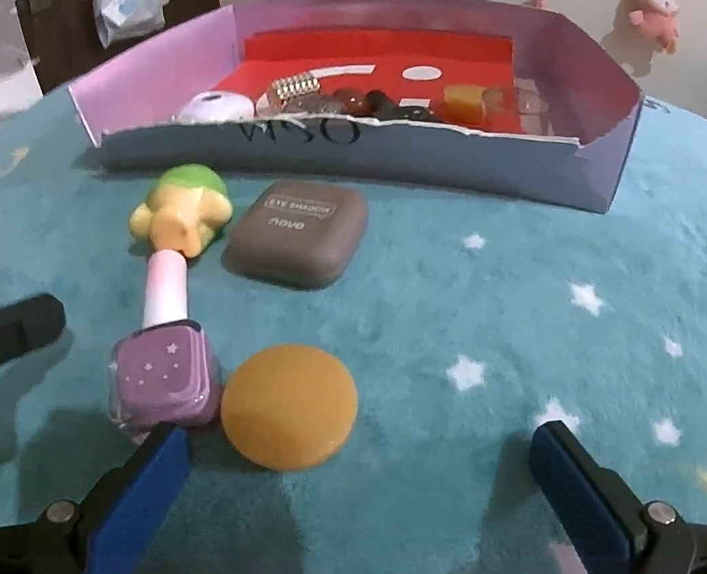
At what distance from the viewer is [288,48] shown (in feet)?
1.134

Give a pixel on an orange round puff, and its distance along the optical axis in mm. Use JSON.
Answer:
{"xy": [289, 407], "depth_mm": 106}

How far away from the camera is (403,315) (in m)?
0.145

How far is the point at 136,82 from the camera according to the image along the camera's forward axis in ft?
0.814

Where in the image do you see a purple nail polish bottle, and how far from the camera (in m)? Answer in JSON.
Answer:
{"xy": [165, 373], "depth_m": 0.112}

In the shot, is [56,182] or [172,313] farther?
[56,182]

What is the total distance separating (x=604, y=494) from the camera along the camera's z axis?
6.7 centimetres

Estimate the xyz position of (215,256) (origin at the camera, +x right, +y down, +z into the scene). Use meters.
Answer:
(-0.060, -0.014, 0.172)

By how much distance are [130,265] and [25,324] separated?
7.1 cm

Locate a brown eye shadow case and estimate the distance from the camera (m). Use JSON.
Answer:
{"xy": [299, 232], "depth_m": 0.152}

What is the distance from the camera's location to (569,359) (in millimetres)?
127

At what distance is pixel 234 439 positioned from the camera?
0.101 metres

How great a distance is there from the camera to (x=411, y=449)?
11.1 centimetres

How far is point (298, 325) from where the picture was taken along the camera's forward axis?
0.144 m

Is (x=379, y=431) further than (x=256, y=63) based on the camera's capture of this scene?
No

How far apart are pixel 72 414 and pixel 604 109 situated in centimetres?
28.5

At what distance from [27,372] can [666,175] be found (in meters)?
0.371

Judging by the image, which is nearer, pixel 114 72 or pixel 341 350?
pixel 341 350

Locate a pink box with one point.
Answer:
(615, 116)

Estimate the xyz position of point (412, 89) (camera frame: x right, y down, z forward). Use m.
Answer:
(0.044, -0.150, 0.286)
